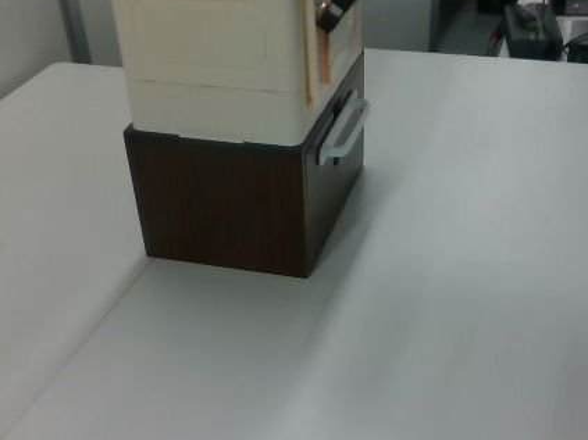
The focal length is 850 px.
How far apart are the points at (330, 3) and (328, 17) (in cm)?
1.6
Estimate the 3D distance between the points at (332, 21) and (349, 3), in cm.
4.8
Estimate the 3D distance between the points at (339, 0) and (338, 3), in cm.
1.7
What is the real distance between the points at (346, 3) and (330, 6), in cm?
3.4
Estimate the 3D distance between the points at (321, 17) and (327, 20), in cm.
0.8
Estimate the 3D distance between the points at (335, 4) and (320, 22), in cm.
3.3
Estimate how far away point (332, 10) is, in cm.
102.1
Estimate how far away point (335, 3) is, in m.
1.013
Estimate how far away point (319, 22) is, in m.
1.039
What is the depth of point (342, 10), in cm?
102.3
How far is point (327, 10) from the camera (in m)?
1.021
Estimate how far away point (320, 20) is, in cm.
103.1
